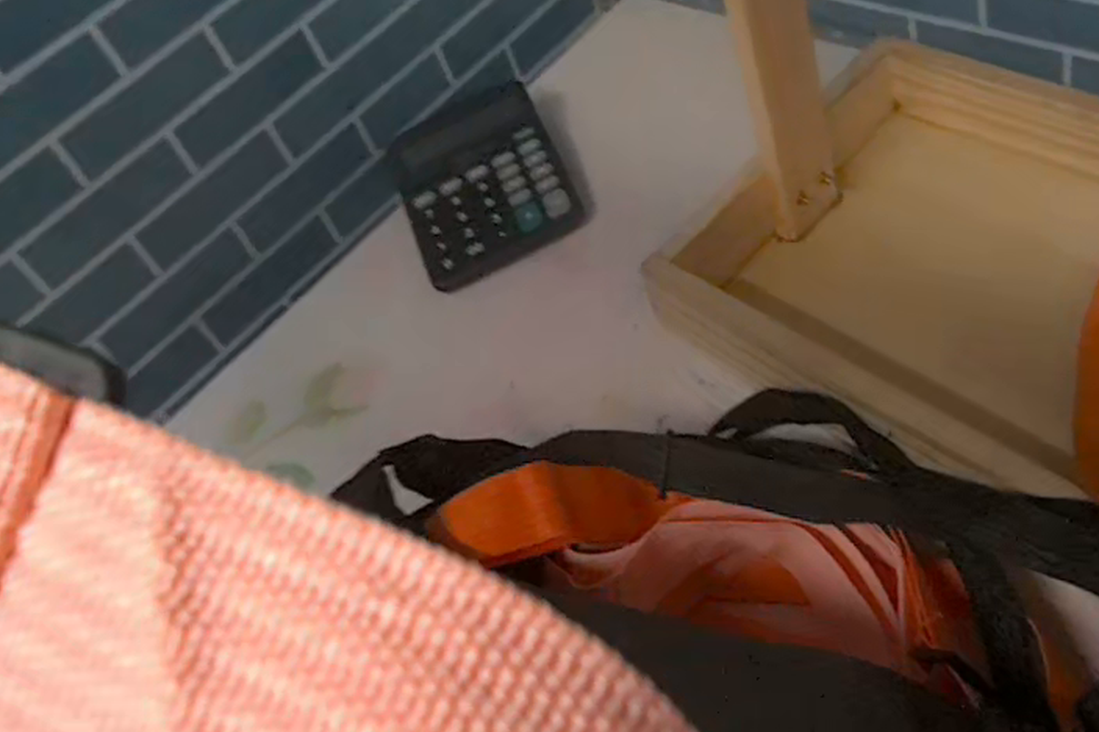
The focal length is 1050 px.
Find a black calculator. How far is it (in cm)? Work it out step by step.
Position in the image: (490, 197)
Edge pixels: (410, 220), (554, 148)
Apparent size = √((554 − 410)² + (220 − 148)²) = 161 px
True size ≈ 11.6 cm
Depth = focal length × true size / apparent size = 1050 × 11.6 / 161 = 75.7 cm
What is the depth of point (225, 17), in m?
0.739
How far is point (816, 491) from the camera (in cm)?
49.7
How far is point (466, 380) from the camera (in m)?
0.684
